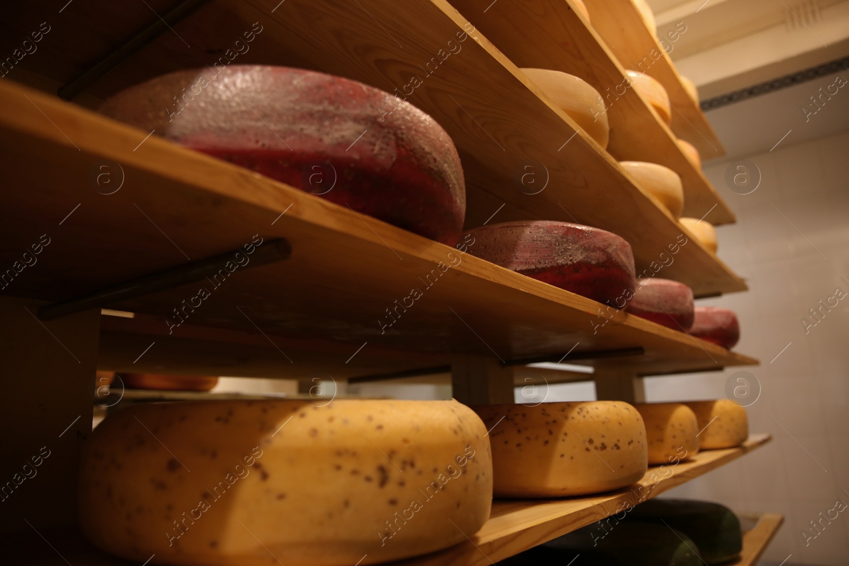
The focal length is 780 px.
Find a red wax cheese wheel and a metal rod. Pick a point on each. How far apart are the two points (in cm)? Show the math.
Red wax cheese wheel: pixel (312, 139), depth ≈ 63.9 cm
Metal rod: pixel (167, 279), depth ≈ 72.1 cm
Gap across the image ≈ 18.5 cm
Depth gap = 72.1 - 63.9 = 8.2 cm
Distance = sqrt(gap across the image^2 + depth gap^2) = sqrt(18.5^2 + 8.2^2) = 20.2 cm
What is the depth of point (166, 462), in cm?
66.0
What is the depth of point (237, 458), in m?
0.650
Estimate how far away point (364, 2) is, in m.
0.794
